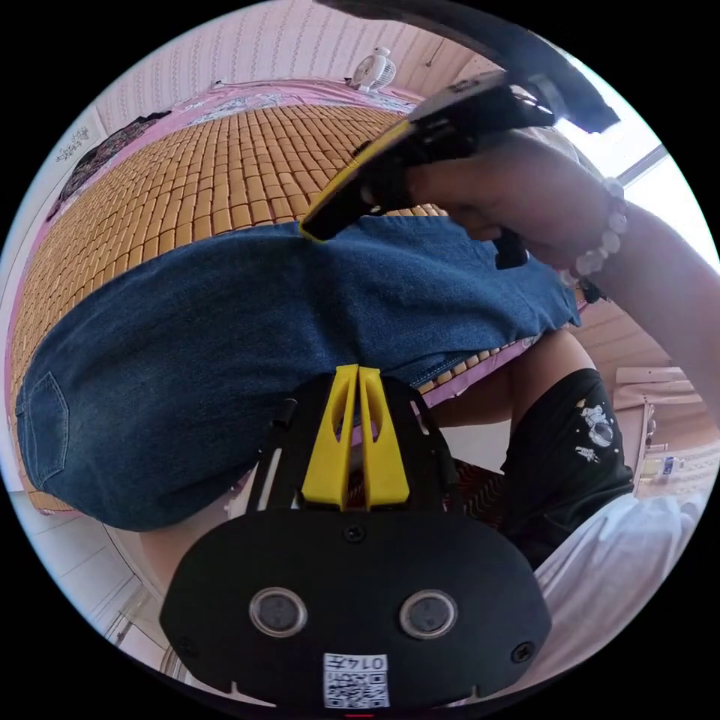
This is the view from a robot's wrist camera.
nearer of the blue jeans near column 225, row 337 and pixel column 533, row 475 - The blue jeans near column 225, row 337
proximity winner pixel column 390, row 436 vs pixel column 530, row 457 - Pixel column 390, row 436
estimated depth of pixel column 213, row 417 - 11.9 centimeters
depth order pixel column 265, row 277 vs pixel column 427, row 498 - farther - Pixel column 265, row 277
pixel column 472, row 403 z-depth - 47.5 centimeters
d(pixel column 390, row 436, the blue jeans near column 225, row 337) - 13.4 centimeters
